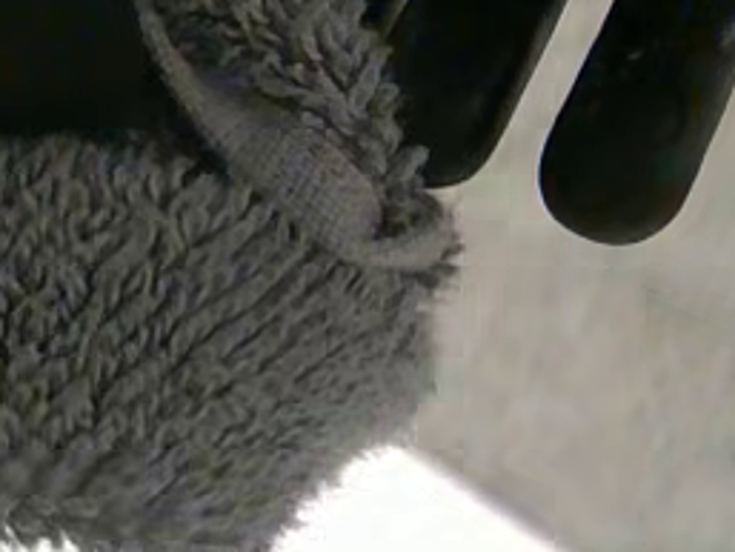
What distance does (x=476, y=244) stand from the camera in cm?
65.3

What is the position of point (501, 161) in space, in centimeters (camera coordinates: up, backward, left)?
(6.5, -64.0, -7.4)

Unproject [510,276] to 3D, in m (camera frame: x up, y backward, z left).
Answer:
(0.001, -0.651, -0.080)

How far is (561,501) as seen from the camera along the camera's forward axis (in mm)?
667

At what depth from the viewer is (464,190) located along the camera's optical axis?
2.133 feet

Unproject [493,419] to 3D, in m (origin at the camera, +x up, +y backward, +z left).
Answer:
(-0.082, -0.670, -0.072)

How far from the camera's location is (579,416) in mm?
654

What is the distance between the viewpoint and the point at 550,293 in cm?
64.6

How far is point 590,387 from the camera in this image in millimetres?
649

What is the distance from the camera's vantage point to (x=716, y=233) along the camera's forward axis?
0.612m

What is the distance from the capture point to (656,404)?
640 millimetres

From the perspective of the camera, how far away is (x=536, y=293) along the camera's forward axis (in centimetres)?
64.8
